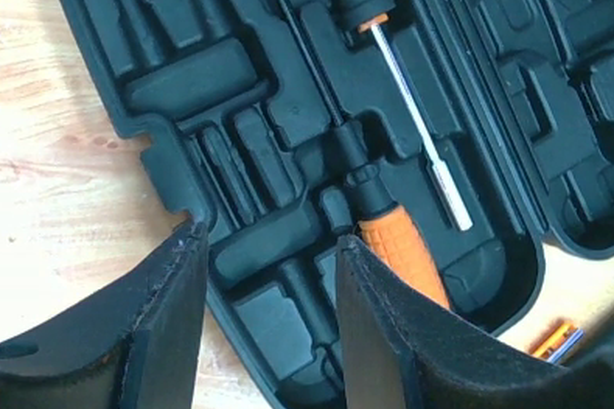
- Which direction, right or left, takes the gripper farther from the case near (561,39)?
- Left.
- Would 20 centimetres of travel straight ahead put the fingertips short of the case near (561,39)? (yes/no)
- No.
